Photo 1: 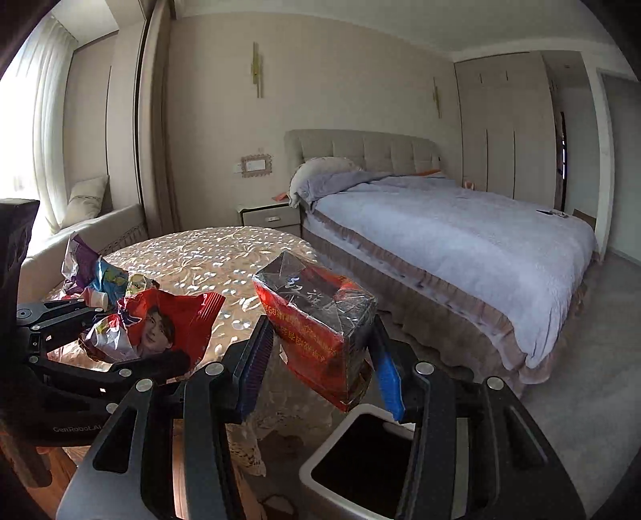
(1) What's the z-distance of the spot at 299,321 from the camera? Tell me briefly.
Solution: The camera is 9.3 cm from the spot at 299,321.
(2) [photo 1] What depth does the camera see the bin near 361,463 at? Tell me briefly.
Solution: The bin near 361,463 sits about 31.6 cm away.
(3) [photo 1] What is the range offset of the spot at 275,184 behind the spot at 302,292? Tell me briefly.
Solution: It's 200.8 cm deeper.
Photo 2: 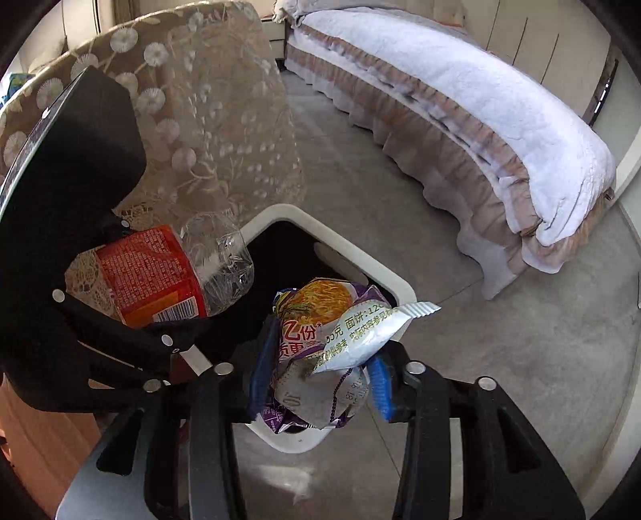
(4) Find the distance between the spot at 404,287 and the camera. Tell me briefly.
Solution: Roughly 24.2 cm from the viewpoint.
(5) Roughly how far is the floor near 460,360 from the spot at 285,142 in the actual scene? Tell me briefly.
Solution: About 58.0 cm, straight-line.
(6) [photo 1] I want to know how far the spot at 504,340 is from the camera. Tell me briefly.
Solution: 48.4 cm, roughly.
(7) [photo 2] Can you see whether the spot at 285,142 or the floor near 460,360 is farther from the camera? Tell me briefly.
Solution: Probably the floor near 460,360.
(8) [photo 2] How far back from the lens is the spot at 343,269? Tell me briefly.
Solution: Depth: 29.5 cm.
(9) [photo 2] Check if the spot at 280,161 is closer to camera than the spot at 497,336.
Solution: yes
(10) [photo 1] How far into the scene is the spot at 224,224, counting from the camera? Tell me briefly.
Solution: 203.9 cm.
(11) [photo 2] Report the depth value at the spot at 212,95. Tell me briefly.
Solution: The spot at 212,95 sits about 21.9 cm away.
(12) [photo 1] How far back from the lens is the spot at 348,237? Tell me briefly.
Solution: I'd estimate 129.6 cm.
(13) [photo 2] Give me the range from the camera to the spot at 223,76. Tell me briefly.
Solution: About 20.7 cm.
